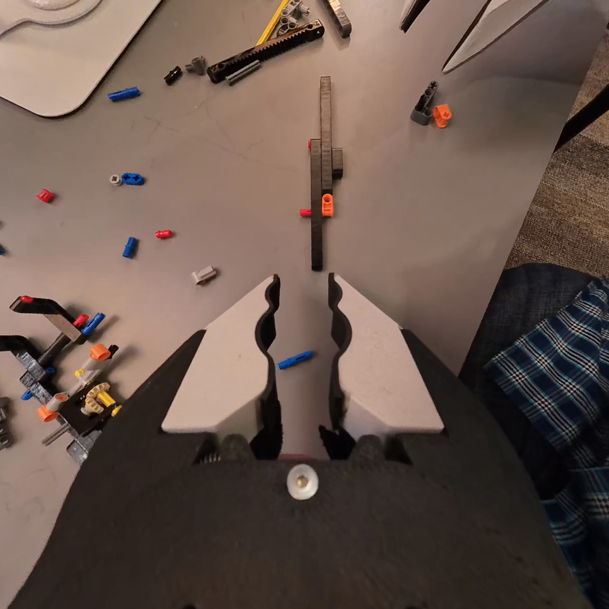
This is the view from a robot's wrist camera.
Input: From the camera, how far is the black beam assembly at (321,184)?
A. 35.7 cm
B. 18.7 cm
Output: B
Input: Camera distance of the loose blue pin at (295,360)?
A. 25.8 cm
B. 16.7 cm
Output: B
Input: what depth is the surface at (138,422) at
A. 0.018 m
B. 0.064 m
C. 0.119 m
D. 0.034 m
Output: B
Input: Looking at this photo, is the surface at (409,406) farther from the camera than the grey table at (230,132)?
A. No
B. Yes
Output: A
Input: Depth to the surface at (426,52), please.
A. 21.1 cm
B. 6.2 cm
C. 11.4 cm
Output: A
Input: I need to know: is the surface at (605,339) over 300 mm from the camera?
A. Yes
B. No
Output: B
